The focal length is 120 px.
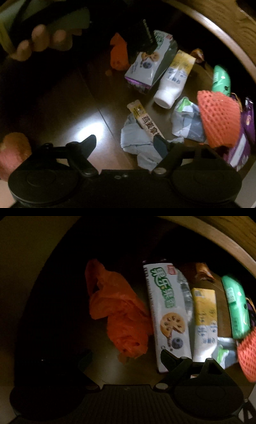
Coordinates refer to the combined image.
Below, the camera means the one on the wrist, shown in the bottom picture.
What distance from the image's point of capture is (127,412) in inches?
1.69

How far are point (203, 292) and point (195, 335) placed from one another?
0.214ft

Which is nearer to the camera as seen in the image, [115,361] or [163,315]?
[163,315]

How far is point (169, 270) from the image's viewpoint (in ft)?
0.509

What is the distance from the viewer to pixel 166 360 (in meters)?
0.108

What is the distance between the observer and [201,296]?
0.148m

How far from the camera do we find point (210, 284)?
0.192 meters

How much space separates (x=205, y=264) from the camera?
17.9 centimetres

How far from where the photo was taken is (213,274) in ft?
0.633

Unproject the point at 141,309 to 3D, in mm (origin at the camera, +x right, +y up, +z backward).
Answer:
(21, 21, -172)

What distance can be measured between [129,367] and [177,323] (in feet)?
0.377

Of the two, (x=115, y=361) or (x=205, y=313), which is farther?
(x=115, y=361)

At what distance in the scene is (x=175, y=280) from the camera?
152mm

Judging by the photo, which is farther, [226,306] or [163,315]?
[226,306]

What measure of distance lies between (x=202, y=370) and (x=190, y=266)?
7.97 inches

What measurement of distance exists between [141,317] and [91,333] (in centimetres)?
9.4

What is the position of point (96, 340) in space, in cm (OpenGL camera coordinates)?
(-5.4, -3.1, -20.8)
